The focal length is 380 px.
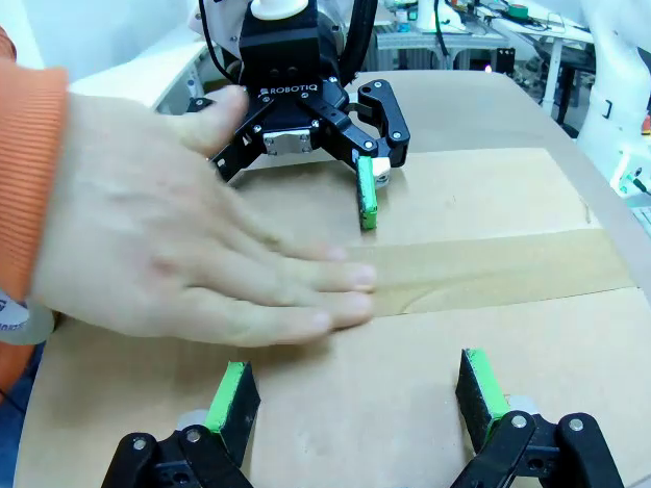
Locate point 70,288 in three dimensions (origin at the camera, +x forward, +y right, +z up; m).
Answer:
(0.102, -0.082, -0.014)

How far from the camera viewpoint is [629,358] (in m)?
0.125

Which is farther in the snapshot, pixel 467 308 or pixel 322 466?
pixel 467 308

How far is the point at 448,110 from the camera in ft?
1.737

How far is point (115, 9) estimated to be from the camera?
1.500 meters

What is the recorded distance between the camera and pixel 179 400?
13.9 centimetres

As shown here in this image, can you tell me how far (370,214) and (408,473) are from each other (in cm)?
13.0

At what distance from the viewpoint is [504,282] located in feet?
0.560

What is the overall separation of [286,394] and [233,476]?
0.058 m

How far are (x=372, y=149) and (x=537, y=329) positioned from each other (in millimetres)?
131

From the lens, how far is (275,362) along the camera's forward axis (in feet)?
0.492

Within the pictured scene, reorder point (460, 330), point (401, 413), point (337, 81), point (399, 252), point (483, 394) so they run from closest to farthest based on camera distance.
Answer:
point (483, 394), point (401, 413), point (460, 330), point (399, 252), point (337, 81)

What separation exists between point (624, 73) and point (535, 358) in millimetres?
592

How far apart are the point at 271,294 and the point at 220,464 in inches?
3.10

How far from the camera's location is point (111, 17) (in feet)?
4.857

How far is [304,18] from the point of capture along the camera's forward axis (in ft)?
0.666

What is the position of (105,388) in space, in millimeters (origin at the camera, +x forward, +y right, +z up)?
(143, -100, -65)

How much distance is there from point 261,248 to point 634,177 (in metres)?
0.712

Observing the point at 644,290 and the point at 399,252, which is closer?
the point at 399,252

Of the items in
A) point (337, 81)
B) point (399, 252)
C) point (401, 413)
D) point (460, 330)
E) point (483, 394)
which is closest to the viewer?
point (483, 394)

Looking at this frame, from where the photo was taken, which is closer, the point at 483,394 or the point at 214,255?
the point at 483,394

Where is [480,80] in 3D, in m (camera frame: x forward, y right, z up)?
(0.613, 0.285, 0.302)

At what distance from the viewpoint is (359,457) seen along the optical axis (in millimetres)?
118
